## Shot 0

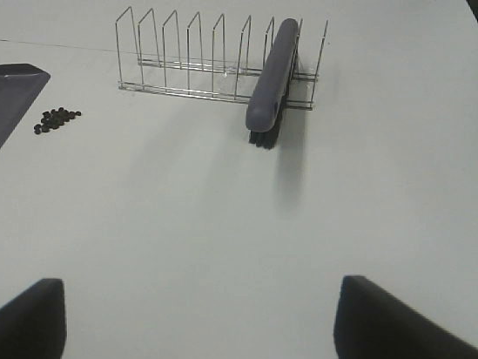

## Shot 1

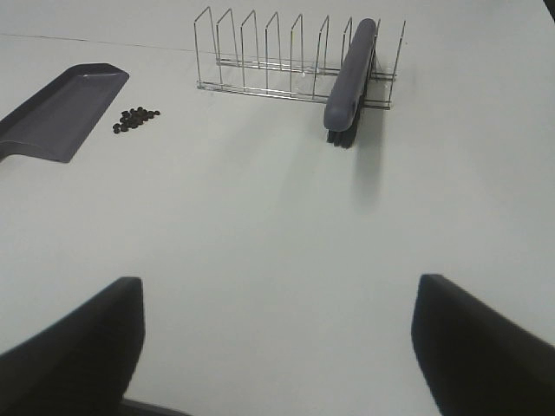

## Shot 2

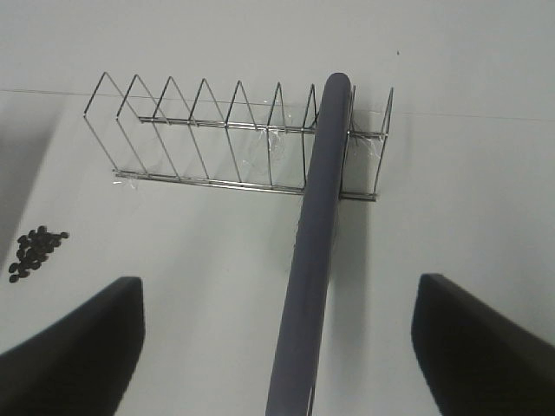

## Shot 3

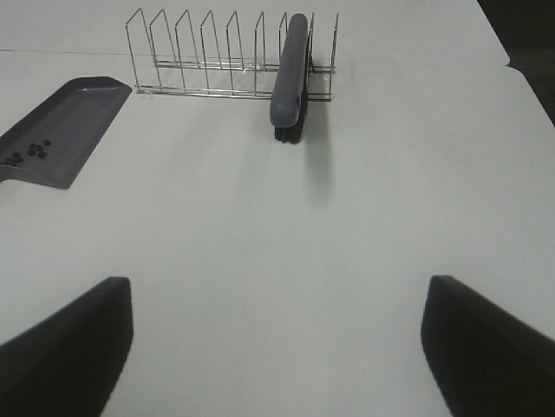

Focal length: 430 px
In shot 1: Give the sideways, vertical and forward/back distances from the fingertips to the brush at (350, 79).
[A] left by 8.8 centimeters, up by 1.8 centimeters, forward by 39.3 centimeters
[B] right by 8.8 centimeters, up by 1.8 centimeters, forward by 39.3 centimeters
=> B
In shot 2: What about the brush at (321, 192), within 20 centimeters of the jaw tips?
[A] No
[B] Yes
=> A
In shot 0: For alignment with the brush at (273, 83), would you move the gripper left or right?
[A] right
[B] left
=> A
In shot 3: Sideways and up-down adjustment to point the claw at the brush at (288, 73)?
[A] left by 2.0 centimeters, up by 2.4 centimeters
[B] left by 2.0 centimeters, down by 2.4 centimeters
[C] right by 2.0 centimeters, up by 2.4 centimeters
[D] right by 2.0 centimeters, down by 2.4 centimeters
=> C
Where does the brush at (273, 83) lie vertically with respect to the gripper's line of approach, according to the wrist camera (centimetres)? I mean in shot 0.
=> up by 1.5 centimeters
